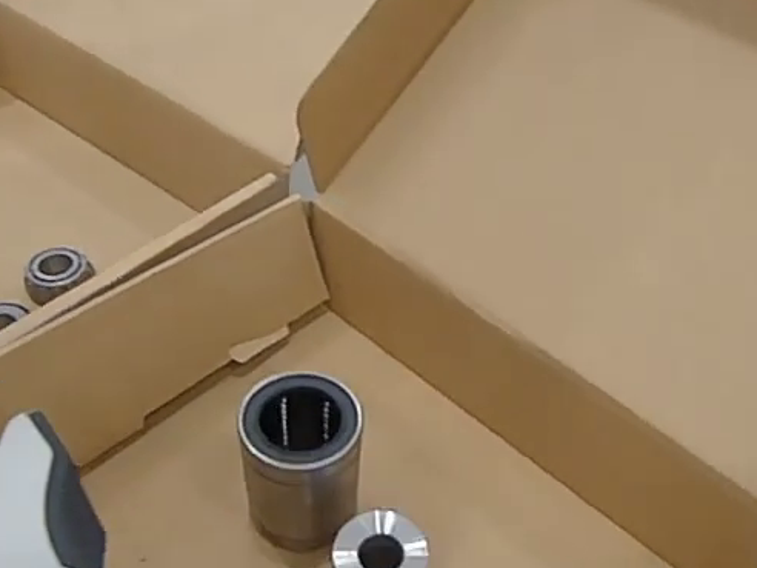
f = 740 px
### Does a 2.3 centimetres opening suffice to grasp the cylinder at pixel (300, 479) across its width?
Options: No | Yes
No

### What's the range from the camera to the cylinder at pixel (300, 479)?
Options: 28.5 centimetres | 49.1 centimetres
28.5 centimetres

